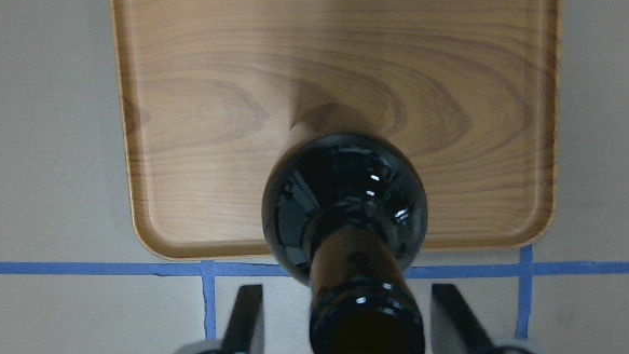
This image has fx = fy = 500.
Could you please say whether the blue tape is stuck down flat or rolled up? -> Stuck down flat
How far must I translate sideways so my jaws align with the wooden tray near (284,55)? In centimeters, please. Round it. Use signs: + is left. -> 3
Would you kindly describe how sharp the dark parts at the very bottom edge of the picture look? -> They look blurry and out of focus.
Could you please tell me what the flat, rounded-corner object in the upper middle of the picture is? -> A wood-grain tray
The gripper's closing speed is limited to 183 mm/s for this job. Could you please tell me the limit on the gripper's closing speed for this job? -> The gripper's closing speed is limited to 183 mm/s.
